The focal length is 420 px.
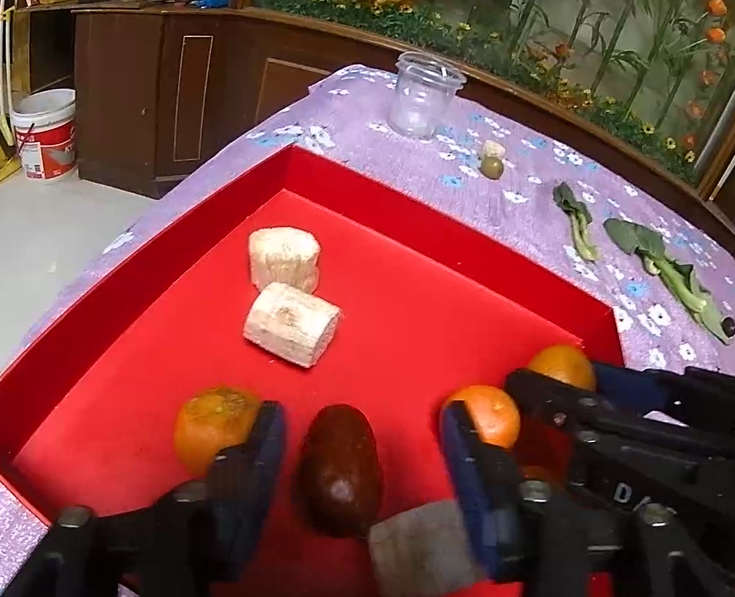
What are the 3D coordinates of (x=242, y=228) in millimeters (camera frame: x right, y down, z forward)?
(-70, -39, 222)

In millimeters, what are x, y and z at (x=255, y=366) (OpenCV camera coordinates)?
(-46, 28, 166)

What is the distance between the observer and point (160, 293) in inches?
6.68

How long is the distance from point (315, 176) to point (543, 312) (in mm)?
171

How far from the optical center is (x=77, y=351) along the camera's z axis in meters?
0.123

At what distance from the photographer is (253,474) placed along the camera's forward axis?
83 millimetres

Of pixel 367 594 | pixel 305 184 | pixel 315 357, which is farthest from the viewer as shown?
pixel 305 184

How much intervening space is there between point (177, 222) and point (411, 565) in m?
0.156

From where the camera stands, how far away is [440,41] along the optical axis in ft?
3.723

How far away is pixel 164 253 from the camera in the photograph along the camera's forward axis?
0.529 feet

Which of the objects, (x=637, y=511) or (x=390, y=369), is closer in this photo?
(x=637, y=511)

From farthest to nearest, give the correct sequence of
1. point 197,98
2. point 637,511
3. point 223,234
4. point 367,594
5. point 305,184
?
point 197,98
point 305,184
point 223,234
point 367,594
point 637,511

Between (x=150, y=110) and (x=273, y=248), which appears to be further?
(x=150, y=110)

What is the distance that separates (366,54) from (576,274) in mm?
1111

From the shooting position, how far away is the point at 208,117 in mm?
1324

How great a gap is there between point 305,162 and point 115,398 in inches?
7.03

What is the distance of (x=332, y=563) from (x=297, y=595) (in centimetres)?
1.7

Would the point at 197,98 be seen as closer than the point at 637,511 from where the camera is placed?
No

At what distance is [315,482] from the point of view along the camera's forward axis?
0.116m

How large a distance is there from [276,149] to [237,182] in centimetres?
12.8

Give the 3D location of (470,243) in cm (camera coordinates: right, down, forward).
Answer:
(6.3, -3.4, 24.7)

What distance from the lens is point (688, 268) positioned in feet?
1.269

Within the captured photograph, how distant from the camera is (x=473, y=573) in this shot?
0.330 ft
